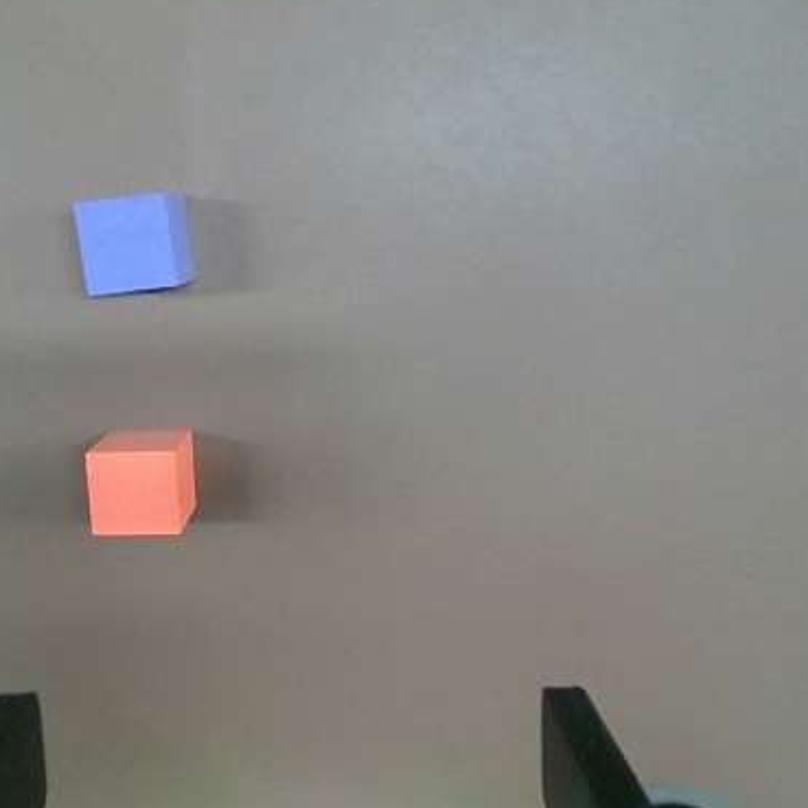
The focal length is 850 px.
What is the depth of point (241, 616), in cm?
66.7
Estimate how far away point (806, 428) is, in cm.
62.7
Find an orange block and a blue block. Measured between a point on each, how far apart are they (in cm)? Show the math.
Orange block: pixel (141, 489), depth ≈ 58.0 cm
Blue block: pixel (136, 248), depth ≈ 54.5 cm
Difference across the image ≈ 15.9 cm
Depth difference = 58.0 - 54.5 = 3.5 cm
Straight-line distance = √(difference across the image² + depth difference²) = √(15.9² + 3.5²) = 16.3 cm
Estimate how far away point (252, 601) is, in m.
0.66
